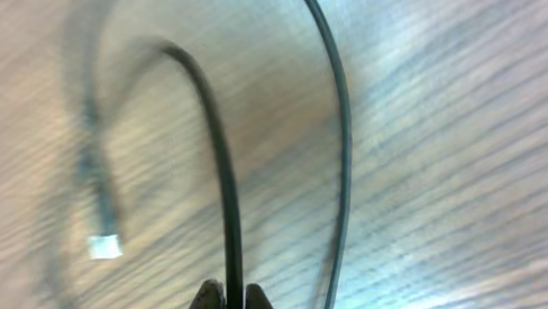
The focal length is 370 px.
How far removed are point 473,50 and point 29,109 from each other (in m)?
0.222

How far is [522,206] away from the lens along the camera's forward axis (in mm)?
186

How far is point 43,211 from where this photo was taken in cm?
19.9

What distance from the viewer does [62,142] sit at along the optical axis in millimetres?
190

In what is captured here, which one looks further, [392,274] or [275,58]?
[392,274]

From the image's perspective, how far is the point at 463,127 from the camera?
17.9 centimetres

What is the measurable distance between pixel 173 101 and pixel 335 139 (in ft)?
0.273

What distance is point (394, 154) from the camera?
0.183 meters

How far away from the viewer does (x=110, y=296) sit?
20.9 cm

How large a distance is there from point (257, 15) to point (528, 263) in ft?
0.595

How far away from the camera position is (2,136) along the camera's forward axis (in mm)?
190

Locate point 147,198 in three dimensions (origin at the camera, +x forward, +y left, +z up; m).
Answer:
(0.194, 0.070, -0.024)

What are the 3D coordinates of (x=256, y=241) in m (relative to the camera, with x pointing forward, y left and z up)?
(0.196, 0.010, -0.047)

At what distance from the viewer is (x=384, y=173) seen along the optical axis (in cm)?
18.5

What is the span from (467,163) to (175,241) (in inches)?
6.09

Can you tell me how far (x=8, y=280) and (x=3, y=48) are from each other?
0.462 ft

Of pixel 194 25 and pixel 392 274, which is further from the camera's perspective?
pixel 392 274

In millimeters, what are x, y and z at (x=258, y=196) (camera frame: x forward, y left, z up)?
(191, 8, -22)

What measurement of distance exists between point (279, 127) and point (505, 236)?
0.125m

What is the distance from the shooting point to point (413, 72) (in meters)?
0.175

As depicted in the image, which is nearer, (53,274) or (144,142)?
(144,142)
